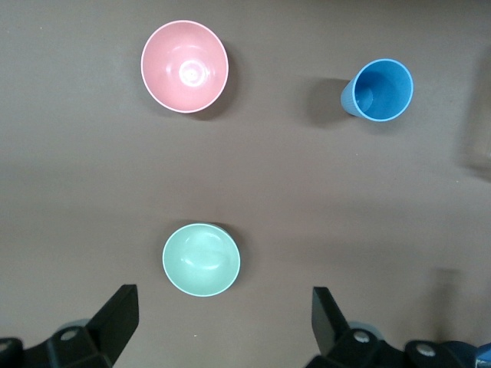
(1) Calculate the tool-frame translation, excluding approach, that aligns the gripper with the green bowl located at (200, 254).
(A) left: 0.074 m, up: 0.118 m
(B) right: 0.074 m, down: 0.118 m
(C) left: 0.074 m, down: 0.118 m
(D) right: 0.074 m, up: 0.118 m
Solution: (C) left: 0.074 m, down: 0.118 m
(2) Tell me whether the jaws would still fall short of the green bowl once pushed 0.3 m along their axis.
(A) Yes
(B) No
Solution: (A) Yes
